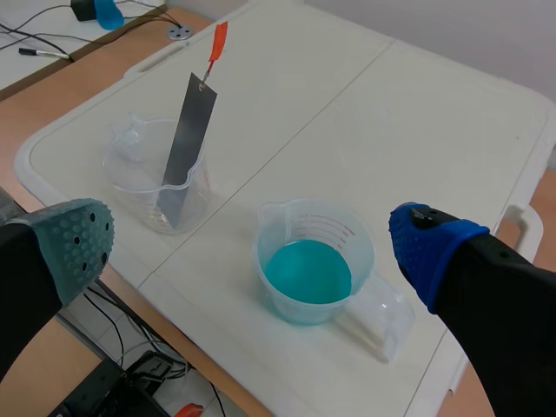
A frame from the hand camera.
Is pixel x=162, y=113 at a shallower depth than pixel x=429, y=56? Reply YES or NO. -> YES.
How far are pixel x=193, y=114 and pixel x=382, y=340 from each other? -> About 10.3 inches.
How far does pixel x=80, y=185 lie from the point of view of this shot? -> Around 15.4 inches.
Give the depth of pixel x=193, y=114 relative to the camera. -> Looks like 12.1 inches.
Depth estimate for pixel x=495, y=302, please. -> The depth is 2.9 inches.
Can you measure pixel x=80, y=185 to pixel x=495, y=302? -> Straight line: 16.8 inches.
